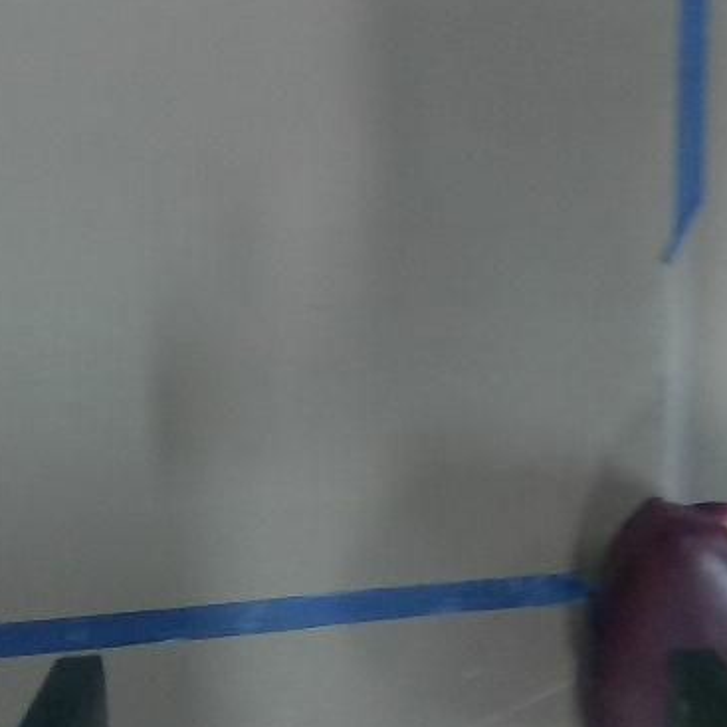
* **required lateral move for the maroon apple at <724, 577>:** right
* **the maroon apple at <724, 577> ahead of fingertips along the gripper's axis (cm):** 9.2
